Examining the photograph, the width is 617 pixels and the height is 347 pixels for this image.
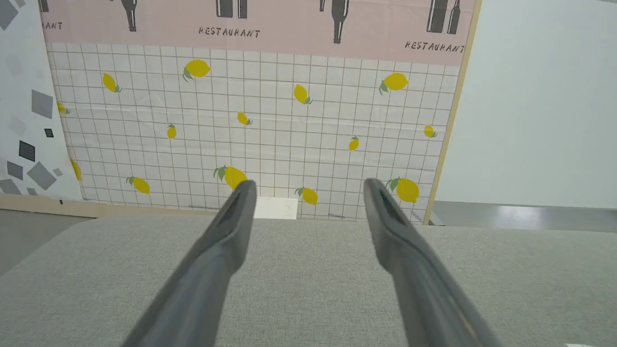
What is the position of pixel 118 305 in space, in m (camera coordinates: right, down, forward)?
(-0.190, 0.132, 0.265)

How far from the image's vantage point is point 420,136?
0.877m

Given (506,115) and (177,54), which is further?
(506,115)

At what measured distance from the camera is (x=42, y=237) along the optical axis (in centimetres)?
85.9

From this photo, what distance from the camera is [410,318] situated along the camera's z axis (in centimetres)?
6.7

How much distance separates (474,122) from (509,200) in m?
0.400

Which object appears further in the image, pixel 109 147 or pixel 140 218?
pixel 109 147

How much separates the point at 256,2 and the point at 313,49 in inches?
7.71

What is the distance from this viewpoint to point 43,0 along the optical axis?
0.703 m

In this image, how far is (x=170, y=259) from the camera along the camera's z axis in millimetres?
331

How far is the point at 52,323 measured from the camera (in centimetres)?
24.1

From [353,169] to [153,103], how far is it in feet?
2.191

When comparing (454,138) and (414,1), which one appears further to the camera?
(454,138)

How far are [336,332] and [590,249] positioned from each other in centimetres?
44.7

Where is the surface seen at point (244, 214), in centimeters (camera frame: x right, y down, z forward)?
(-2.1, 1.3, 8.7)

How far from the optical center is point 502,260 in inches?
14.70

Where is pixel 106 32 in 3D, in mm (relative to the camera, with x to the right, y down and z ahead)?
(-579, -403, 744)

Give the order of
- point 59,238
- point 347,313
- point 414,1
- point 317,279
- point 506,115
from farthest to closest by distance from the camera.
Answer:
point 506,115 → point 414,1 → point 59,238 → point 317,279 → point 347,313

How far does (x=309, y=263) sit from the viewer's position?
339 mm

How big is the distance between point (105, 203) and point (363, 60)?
1.012 meters

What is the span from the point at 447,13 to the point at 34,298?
1.006 meters

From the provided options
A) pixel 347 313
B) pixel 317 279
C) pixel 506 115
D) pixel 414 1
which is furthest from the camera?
pixel 506 115

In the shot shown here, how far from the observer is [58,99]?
81.2cm
